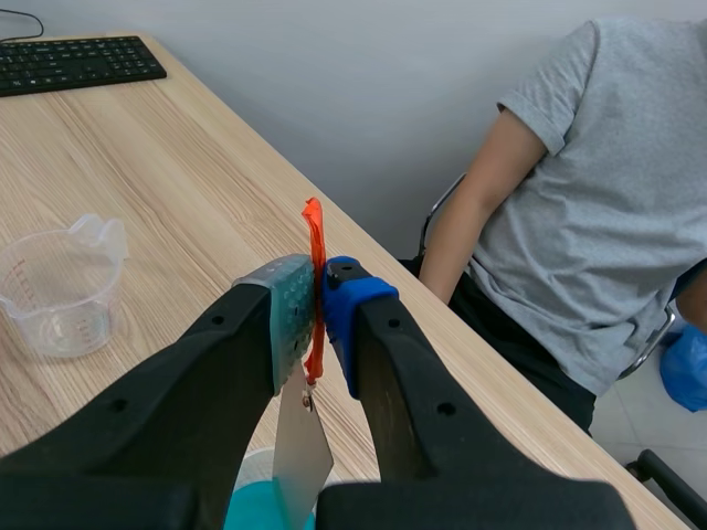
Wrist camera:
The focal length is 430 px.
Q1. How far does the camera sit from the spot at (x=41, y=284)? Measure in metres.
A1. 0.398 metres

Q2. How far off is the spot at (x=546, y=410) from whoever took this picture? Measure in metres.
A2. 0.494 metres

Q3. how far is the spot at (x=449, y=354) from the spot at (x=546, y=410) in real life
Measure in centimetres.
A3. 12.6 centimetres

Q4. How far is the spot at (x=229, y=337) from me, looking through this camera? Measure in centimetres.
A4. 8.3 centimetres

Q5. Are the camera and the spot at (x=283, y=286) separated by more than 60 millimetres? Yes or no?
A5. yes

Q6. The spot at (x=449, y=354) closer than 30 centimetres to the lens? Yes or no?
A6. no

